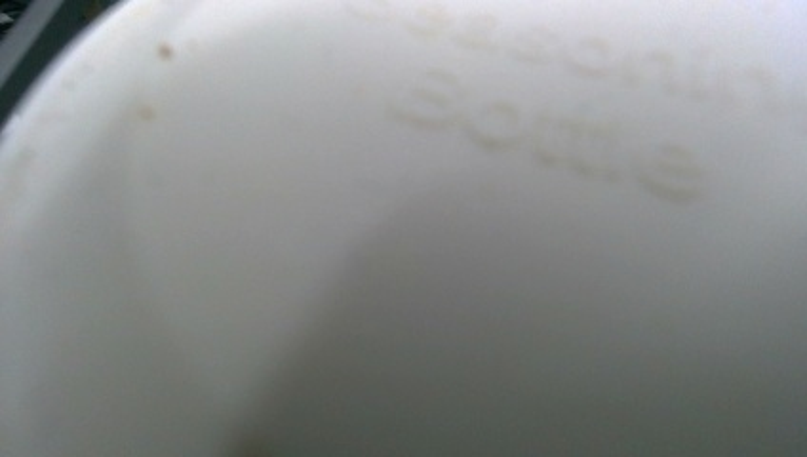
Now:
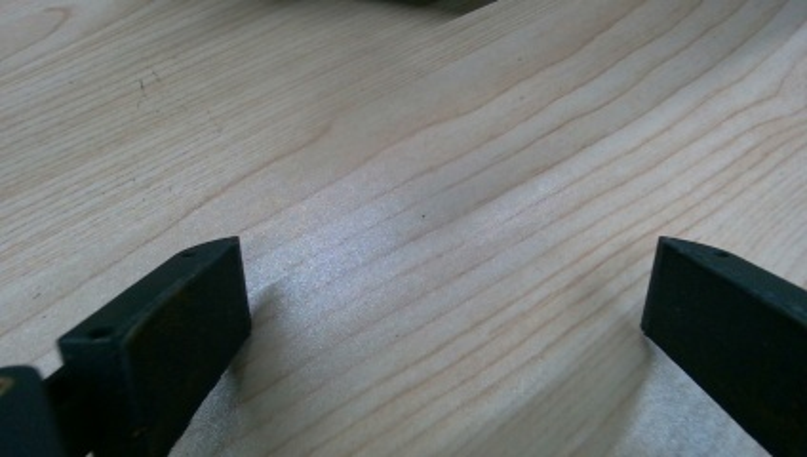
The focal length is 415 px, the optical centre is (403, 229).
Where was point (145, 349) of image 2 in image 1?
on the gripper
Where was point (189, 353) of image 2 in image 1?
on the gripper
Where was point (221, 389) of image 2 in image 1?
out of view
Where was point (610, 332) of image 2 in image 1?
out of view
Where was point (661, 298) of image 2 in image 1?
on the gripper
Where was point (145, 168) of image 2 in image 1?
out of view
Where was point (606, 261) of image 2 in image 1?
out of view
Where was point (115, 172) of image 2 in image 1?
out of view
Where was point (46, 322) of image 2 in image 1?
out of view
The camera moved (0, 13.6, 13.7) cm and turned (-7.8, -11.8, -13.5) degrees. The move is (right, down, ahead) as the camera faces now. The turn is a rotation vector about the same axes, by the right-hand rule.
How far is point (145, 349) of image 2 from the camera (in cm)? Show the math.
In image 1: it moves with the camera, so can't triangulate
Estimated depth ≈ 6.0 cm
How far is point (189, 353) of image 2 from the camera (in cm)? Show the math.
In image 1: it moves with the camera, so can't triangulate
Estimated depth ≈ 7.1 cm
